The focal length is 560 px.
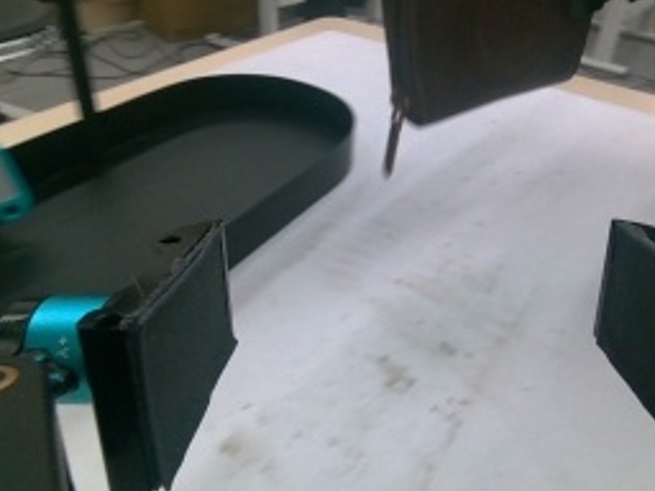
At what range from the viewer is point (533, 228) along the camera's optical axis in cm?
34.1

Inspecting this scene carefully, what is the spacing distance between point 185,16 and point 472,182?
7.921 feet

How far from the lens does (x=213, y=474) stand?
208mm

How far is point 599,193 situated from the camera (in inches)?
14.86

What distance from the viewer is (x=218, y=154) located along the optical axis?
40.3cm

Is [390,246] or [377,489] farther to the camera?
[390,246]

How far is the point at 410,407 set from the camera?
0.762 feet

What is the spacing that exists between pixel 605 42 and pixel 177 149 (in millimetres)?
2568

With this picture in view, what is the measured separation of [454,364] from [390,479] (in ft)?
0.217

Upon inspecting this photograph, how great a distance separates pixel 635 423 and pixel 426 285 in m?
0.118

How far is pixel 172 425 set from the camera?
8.1 cm

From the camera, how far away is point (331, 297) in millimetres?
286

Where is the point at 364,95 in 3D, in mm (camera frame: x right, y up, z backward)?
(34, 135, -501)

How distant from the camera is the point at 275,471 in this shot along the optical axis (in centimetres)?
20.8

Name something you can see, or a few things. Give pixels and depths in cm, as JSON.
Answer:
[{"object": "pouch", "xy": [482, 21], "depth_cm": 22.2}]

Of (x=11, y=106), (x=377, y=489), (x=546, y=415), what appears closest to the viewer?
(x=377, y=489)

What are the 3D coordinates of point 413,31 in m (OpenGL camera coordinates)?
(0.034, 0.083, -0.214)

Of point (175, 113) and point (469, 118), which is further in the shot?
point (469, 118)
